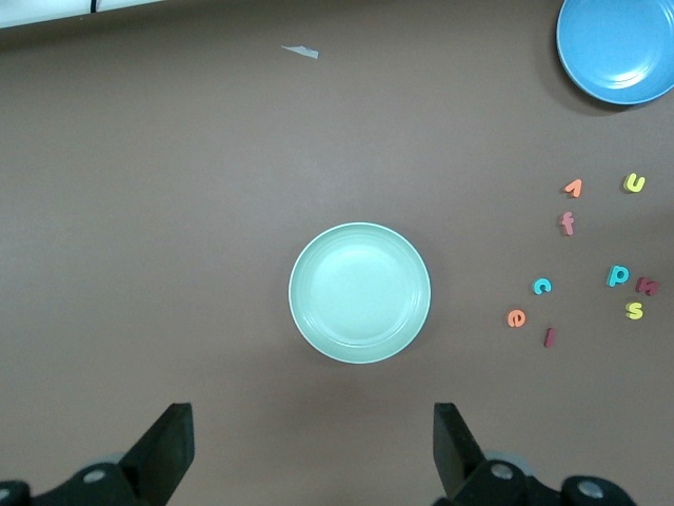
(1) Assuming the axes x forward, y left, z up, what is the location of the small white scrap in centimeters relative to the camera?
Solution: (57.9, 5.7, 29.6)
